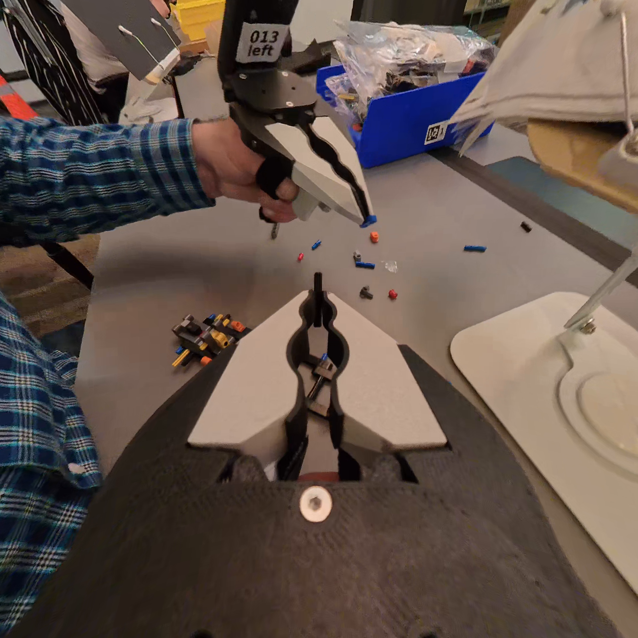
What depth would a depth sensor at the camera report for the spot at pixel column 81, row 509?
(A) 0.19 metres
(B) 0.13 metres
(A)
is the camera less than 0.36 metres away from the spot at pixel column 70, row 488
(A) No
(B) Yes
(B)
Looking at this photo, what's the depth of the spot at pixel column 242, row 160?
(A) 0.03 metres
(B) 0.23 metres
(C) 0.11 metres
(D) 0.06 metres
(B)
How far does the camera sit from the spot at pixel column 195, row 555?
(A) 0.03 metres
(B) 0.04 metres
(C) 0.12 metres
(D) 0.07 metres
(B)
